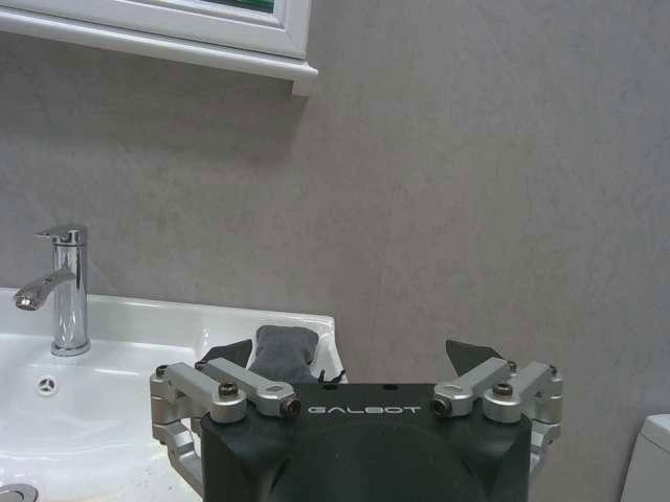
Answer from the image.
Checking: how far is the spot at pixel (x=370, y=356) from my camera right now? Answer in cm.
About 75.2cm.
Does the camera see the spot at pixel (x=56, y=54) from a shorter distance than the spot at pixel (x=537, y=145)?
yes
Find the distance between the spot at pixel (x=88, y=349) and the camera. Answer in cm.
The depth is 61.0cm.
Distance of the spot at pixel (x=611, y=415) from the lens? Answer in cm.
Roughly 82.4cm.
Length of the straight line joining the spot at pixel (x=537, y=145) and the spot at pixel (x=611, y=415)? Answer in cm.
Just about 57.5cm.
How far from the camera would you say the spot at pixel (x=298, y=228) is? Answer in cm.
It's roughly 69.1cm from the lens.
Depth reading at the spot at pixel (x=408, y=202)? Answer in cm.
Around 70.6cm.
